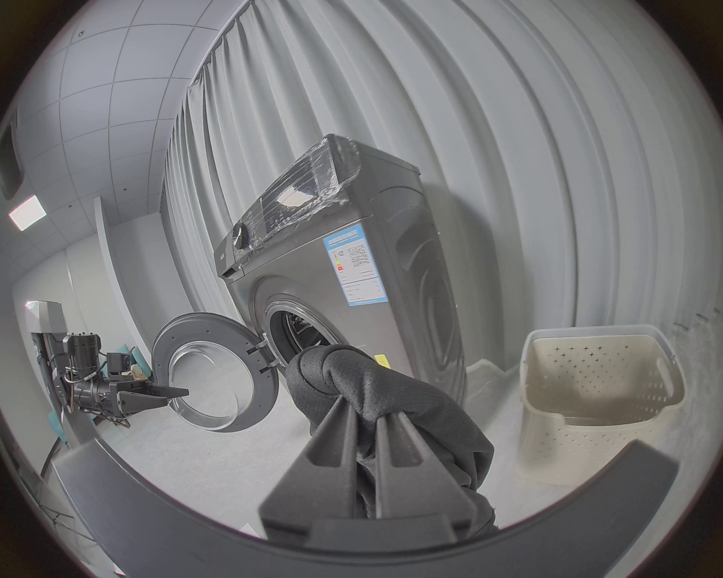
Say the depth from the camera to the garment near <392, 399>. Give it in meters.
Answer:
0.073
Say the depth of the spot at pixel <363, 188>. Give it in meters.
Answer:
0.237
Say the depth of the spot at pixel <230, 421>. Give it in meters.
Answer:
0.516
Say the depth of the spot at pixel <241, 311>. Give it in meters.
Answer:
0.596
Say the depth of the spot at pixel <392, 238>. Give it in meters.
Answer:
0.280
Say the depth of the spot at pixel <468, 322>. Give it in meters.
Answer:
0.715
